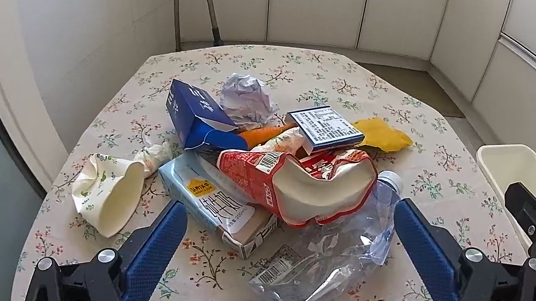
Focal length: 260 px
(1) Between the torn red carton located at 323,187 and the small printed box located at 325,129, which is nearer the lens?
Solution: The torn red carton is in front.
(2) From the image, estimate how long the torn red carton located at 323,187 really is. Round it.
Solution: Roughly 10 cm at its longest.
(3) How far from the camera would you say the blue carton located at 201,122 is? Round it.
Solution: Depth: 23 cm.
(4) What distance separates the squashed paper cup located at 106,191 from the camera? Round it.
Solution: Close to 19 cm.
